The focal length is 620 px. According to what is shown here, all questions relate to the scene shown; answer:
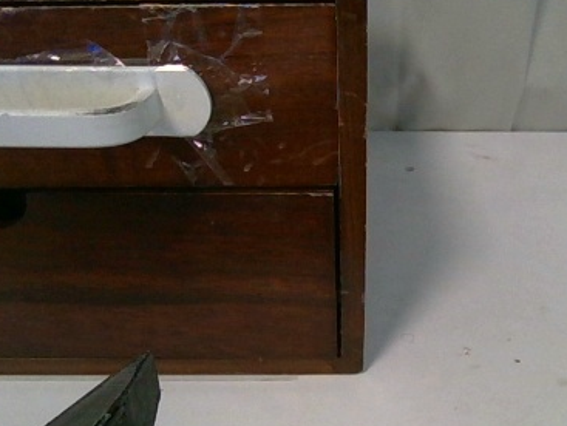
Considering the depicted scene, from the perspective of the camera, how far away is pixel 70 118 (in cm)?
23.5

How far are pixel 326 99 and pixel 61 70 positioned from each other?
108 millimetres

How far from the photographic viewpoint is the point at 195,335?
13.00 inches

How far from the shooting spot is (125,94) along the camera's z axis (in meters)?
0.260

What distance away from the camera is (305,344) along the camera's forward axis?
0.327 m

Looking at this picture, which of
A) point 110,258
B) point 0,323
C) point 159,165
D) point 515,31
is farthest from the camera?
point 515,31

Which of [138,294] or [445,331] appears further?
[445,331]

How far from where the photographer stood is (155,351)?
33.9cm

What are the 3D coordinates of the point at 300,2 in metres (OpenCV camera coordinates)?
(0.007, -0.082, 0.242)

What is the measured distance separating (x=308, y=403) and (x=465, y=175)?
299 millimetres

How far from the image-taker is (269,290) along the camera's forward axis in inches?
12.19

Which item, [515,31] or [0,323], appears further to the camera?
[515,31]

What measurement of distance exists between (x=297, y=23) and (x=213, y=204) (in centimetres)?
9.0

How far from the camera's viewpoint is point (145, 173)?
283 millimetres

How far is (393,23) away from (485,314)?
11.72 inches

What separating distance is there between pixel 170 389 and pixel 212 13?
201 mm

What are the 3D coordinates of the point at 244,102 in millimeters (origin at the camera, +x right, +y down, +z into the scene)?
(-16, -46, 262)

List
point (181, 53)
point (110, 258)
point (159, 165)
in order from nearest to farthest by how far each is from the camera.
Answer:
point (181, 53) → point (159, 165) → point (110, 258)

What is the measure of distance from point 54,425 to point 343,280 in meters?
0.227

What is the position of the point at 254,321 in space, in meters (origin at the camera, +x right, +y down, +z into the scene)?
(-0.015, 0.057, 0.321)

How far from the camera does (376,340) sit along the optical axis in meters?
0.364

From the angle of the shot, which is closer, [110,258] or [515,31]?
[110,258]

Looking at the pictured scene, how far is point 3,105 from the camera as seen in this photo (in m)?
0.269
